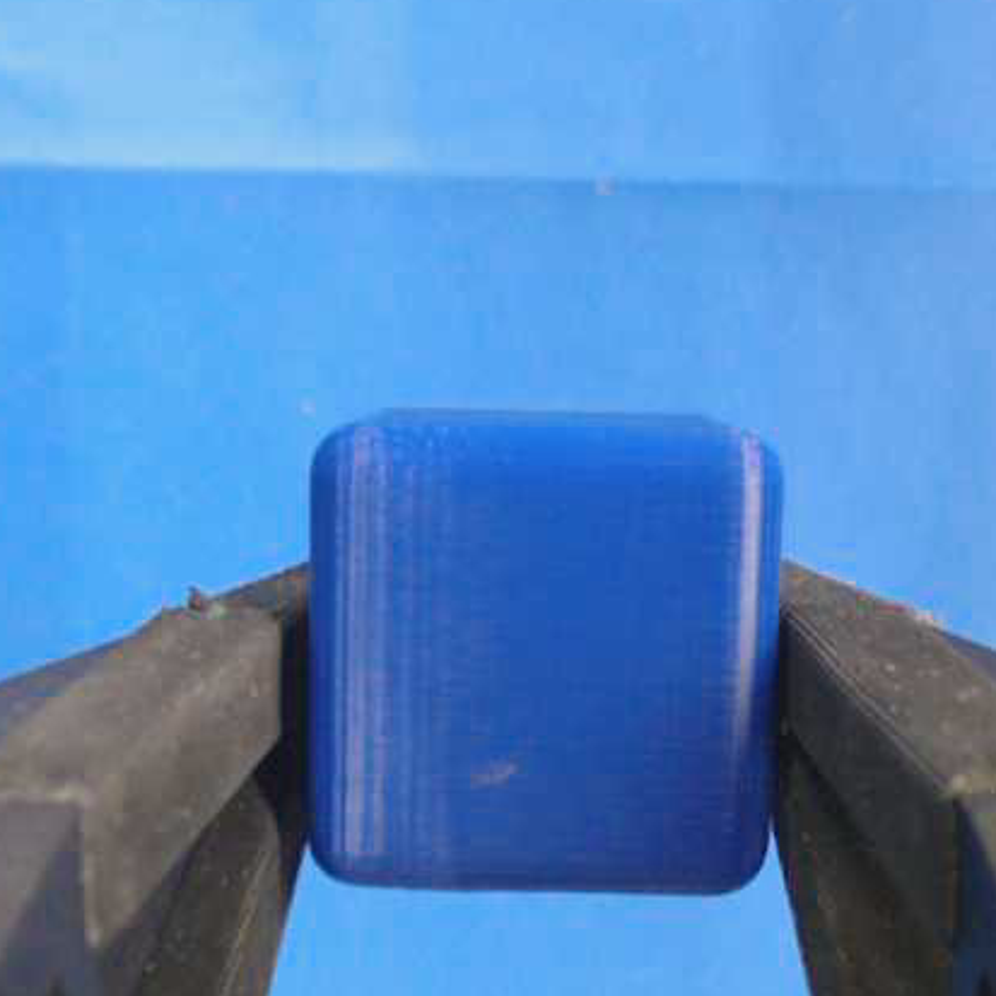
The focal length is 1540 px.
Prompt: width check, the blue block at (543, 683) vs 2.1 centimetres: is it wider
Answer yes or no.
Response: yes

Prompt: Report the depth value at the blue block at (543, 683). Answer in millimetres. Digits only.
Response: 128

